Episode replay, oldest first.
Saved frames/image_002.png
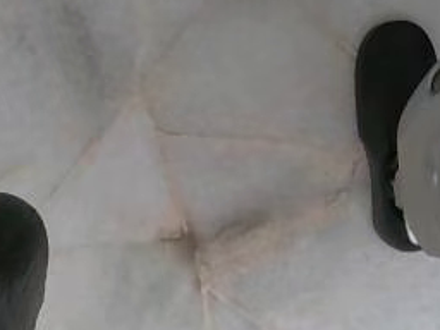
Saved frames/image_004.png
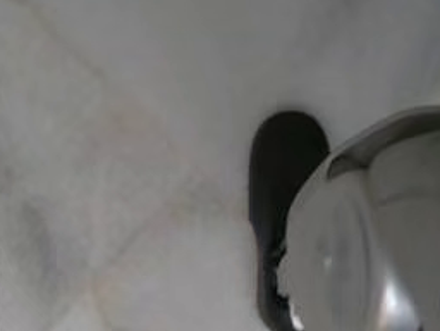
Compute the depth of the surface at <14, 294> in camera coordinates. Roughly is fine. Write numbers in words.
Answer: Fifty-nine centimetres.
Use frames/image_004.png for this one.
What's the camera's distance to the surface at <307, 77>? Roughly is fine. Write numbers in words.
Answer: Fifty-eight centimetres.
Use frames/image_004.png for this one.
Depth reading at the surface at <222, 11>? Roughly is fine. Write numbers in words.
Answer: Fifty-eight centimetres.
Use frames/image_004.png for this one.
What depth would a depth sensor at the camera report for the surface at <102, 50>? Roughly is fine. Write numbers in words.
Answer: Fifty-eight centimetres.
